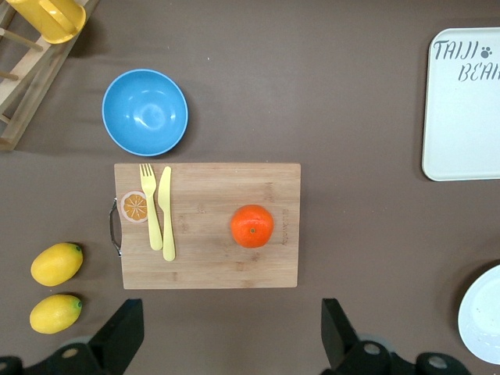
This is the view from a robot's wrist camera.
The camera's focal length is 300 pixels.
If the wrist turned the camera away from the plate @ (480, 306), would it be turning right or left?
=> Left
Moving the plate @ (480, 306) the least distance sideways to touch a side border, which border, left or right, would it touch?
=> Right
